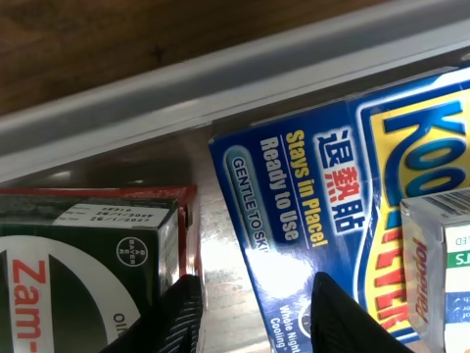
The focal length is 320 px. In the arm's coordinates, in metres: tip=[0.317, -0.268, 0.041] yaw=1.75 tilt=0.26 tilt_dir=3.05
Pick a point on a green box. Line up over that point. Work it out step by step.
Green box: pixel (31, 261)
Going straight down, the gripper lands at: (242, 266)
Gap right in the image ≈ -0.053 m
Gap up in the image ≈ 0.016 m
Image right, in the arm's axes = (cos(yaw), sin(yaw)) = (cos(1.75), sin(1.75)) = (-0.178, 0.984)
Image up, in the arm's axes = (-sin(yaw), cos(yaw)) = (-0.984, -0.178)
Move = gap right × image right + gap up × image up = -0.053 × (-0.178, 0.984) + 0.016 × (-0.984, -0.178) = (-0.006, -0.055) m
New position = tip + move = (0.317, -0.268) + (-0.006, -0.055) = (0.311, -0.323) m
Length of the move = √((-0.006)² + (-0.055)²) = 0.055 m
Lined up already (within 0.02 m)? 0.055 ≥ 0.02, so no
